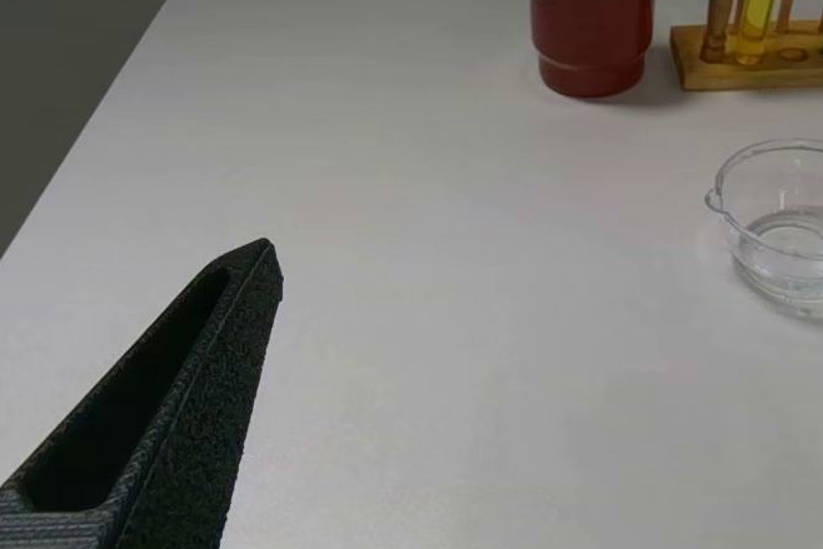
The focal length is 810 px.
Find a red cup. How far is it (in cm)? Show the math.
Position in the image: (573, 45)
Edges: (530, 5), (652, 5)
Size in the image = 652 - 530 = 122 px
True size ≈ 7.3 cm
Depth = focal length · true size / size in the image = 810 · 7.3 / 122 = 48.5 cm
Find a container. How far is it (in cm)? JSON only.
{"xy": [807, 198], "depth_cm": 43.0}
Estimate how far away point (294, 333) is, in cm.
38.4
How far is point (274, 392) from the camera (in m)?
0.360
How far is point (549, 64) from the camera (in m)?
0.514
